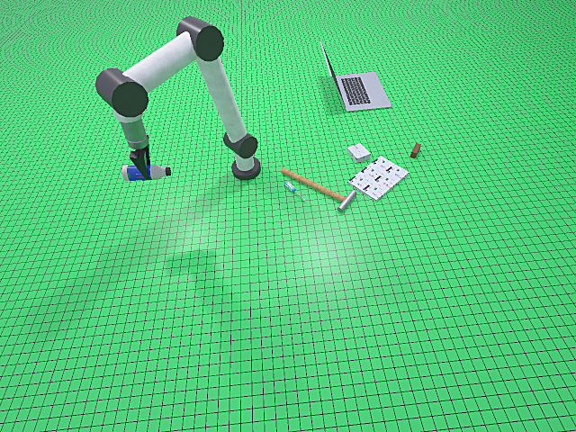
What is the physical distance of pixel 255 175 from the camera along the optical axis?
142.9cm

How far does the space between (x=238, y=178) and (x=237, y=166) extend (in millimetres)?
55

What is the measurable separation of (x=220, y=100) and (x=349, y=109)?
0.803 meters

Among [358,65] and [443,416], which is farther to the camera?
[358,65]

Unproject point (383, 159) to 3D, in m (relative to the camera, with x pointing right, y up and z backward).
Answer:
(0.423, 0.249, -1.449)

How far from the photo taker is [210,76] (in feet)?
3.455

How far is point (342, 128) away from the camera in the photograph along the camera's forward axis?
1622mm

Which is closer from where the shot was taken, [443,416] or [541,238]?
[443,416]

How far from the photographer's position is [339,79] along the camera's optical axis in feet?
6.163

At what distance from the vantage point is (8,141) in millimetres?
1722

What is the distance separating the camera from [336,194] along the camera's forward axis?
4.335ft

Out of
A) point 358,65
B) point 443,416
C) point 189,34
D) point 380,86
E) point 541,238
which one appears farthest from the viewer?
point 358,65

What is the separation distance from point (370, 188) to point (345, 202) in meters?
0.142

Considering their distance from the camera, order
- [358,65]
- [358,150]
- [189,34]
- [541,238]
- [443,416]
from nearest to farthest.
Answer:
[443,416], [189,34], [541,238], [358,150], [358,65]

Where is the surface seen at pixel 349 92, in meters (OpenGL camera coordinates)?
(0.337, 0.676, -1.791)

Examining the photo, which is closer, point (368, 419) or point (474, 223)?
point (368, 419)

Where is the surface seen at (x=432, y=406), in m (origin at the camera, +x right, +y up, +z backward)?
(0.384, -0.506, -0.872)

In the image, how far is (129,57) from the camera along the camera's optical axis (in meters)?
2.240

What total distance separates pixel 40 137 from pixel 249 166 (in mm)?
1197

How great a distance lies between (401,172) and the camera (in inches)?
54.91

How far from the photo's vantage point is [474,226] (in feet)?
3.993

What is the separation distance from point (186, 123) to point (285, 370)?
52.02 inches

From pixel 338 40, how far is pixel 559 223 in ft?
5.597
